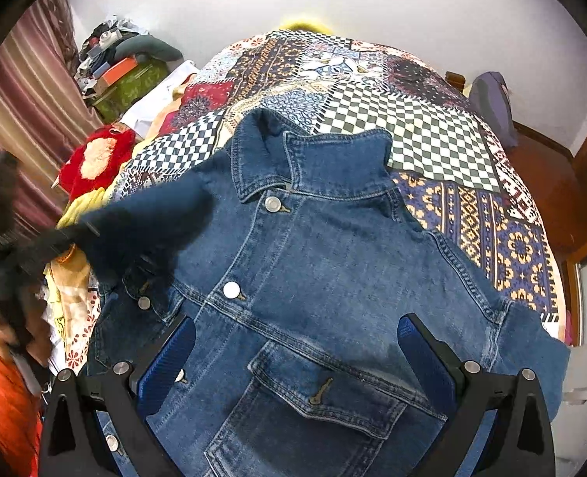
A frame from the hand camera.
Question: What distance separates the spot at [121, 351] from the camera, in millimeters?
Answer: 208 mm

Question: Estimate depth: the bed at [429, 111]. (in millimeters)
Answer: 317 mm

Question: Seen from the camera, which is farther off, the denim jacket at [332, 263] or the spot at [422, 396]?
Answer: the denim jacket at [332, 263]

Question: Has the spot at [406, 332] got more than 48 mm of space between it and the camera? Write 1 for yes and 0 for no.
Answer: 1

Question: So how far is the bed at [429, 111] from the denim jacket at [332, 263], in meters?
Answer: 0.324 m

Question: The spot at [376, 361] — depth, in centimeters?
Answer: 17.4 cm

